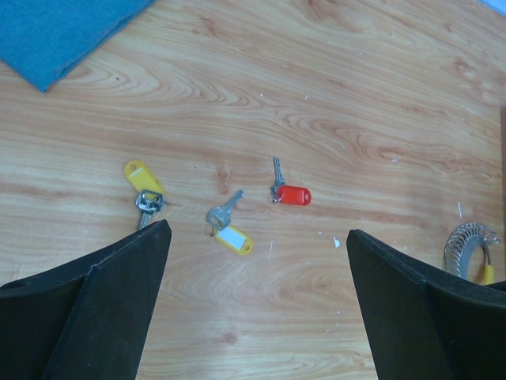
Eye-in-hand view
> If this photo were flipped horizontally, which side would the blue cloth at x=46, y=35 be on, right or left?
Right
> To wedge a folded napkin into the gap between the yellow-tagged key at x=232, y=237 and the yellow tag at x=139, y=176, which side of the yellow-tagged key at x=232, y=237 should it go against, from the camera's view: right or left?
Left
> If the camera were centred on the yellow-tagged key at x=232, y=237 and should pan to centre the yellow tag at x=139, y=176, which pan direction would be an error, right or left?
Right
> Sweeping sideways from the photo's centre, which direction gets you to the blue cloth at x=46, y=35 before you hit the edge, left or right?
Left
